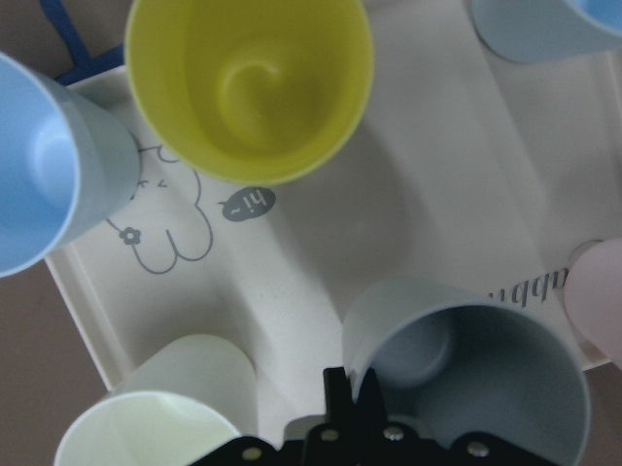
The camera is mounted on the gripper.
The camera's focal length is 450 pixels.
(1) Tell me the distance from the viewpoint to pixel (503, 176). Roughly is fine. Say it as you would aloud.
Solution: twenty-three centimetres
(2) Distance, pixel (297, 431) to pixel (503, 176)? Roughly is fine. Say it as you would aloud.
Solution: seventeen centimetres
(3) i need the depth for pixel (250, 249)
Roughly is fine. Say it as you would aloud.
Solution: twenty-three centimetres
